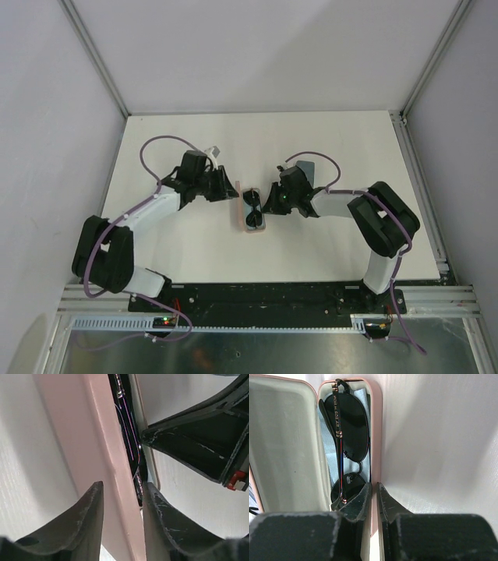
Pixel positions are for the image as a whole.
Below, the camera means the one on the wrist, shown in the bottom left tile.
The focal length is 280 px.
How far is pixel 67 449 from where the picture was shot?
0.21 m

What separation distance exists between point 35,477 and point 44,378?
0.252ft

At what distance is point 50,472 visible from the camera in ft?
0.74

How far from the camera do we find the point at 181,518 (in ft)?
0.31

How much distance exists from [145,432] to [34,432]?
0.311ft

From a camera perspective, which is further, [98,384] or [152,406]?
[152,406]

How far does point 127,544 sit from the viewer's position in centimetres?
18.3

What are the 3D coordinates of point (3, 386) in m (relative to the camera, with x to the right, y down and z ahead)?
(-0.083, -0.056, 0.189)

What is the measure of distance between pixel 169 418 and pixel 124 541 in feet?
0.39

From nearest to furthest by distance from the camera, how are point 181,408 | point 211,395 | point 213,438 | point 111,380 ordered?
point 111,380 < point 213,438 < point 181,408 < point 211,395

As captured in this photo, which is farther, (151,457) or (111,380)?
(151,457)

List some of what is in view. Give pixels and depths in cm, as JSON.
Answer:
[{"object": "sunglasses", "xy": [122, 401], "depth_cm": 21.9}, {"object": "raised lid", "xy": [88, 423], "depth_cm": 15.5}]

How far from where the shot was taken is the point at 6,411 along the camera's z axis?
0.637 feet

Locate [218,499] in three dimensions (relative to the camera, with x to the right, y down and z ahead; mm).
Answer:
(128, 43, 382)

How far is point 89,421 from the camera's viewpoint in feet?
0.50

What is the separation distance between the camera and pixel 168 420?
24.2 centimetres

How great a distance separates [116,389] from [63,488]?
0.09 meters

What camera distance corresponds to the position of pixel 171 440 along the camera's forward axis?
243 millimetres
